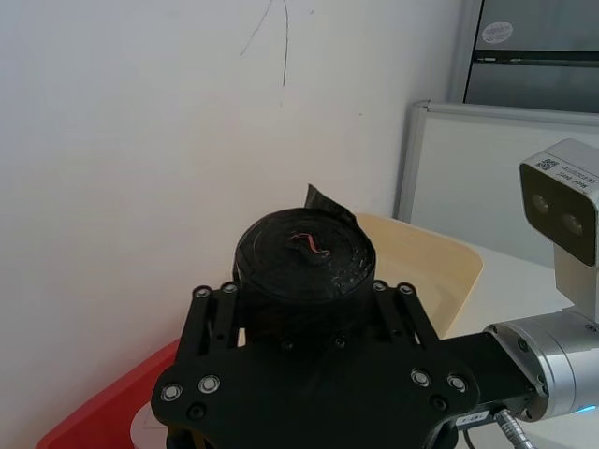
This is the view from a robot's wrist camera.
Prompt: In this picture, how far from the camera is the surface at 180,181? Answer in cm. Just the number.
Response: 39.8

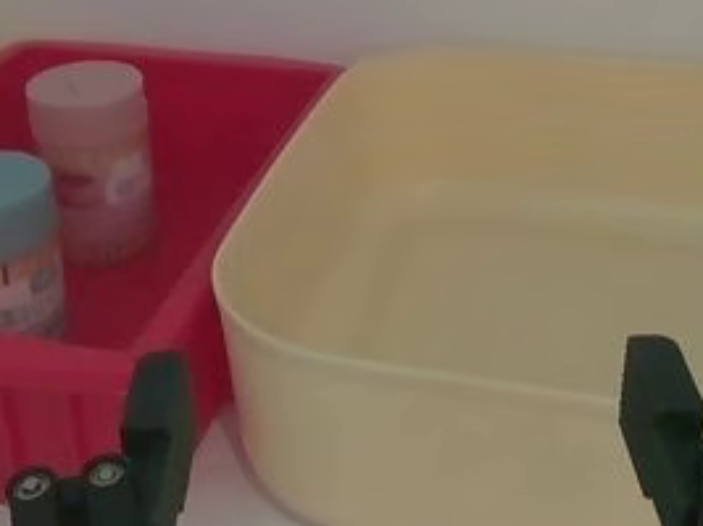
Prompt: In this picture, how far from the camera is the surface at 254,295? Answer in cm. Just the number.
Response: 36.8

